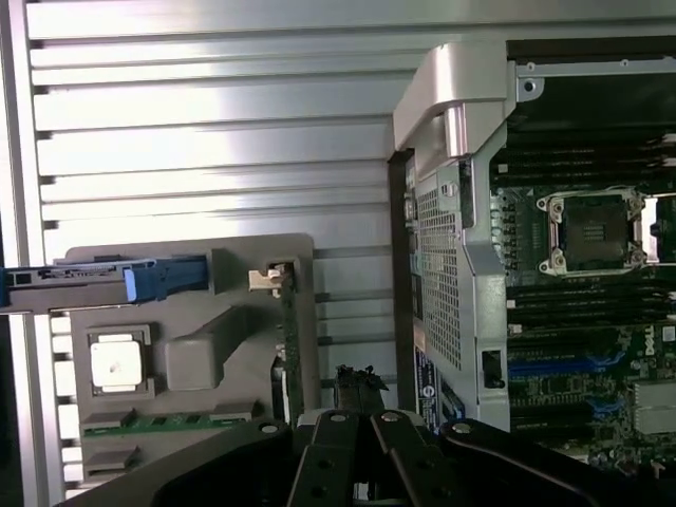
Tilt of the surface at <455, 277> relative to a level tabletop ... 90 degrees
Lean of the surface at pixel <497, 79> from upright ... 87 degrees
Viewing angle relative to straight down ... 2 degrees
